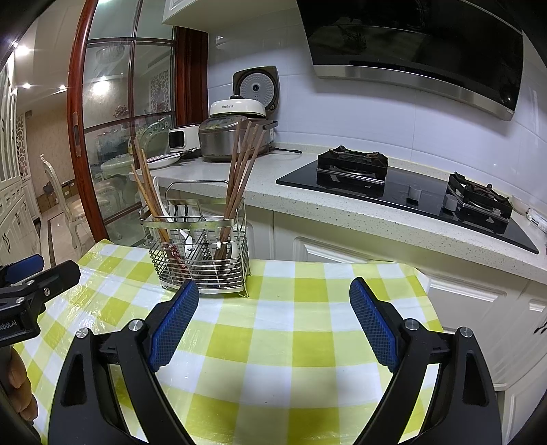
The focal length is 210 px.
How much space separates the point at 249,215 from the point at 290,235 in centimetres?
12.4

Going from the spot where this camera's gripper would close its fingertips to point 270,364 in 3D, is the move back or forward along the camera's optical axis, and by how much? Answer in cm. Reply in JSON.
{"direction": "forward", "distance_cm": 9.6}

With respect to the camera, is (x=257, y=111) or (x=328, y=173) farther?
(x=257, y=111)

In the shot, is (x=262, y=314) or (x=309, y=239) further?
(x=309, y=239)

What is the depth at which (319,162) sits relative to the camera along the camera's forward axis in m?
0.61

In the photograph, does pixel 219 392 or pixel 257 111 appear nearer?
pixel 219 392

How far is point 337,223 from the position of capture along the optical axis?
413mm

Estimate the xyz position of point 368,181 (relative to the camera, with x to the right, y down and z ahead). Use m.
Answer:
(0.262, -0.126, 0.543)

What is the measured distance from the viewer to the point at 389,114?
0.71m

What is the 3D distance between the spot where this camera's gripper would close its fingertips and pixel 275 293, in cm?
22.1

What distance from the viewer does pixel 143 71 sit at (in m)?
0.77

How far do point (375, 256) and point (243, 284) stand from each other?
11.51 inches

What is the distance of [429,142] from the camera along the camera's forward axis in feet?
2.19

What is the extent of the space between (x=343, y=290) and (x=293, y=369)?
0.546 feet

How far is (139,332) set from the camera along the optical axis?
64 millimetres

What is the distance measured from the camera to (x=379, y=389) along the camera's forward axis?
0.18 meters

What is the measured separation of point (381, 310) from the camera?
0.268 feet

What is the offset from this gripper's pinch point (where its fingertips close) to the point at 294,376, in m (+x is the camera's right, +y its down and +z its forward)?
(0.022, 0.146, 0.080)

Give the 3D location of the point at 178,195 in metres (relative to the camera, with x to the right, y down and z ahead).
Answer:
(-0.342, -0.109, 0.690)

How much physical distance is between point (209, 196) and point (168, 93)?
3.186 ft

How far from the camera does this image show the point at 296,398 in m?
0.18

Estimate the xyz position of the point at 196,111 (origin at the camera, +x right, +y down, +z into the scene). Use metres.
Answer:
(-0.499, -0.730, 1.131)

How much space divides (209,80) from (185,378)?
1.42m

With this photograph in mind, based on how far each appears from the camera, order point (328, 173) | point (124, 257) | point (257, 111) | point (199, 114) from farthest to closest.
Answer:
point (199, 114), point (257, 111), point (328, 173), point (124, 257)

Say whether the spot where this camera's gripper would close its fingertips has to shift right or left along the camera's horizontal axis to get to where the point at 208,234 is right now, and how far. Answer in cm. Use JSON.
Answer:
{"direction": "left", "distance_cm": 8.7}

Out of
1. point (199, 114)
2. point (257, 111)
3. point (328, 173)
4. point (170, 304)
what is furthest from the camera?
point (199, 114)
